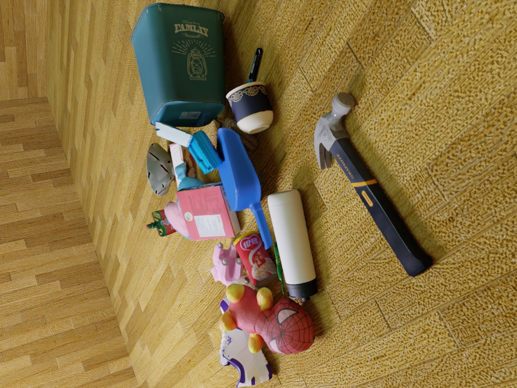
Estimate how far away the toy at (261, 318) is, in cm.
108.6
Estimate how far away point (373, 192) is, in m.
0.80
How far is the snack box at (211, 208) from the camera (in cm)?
129.7
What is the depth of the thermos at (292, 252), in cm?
104.0
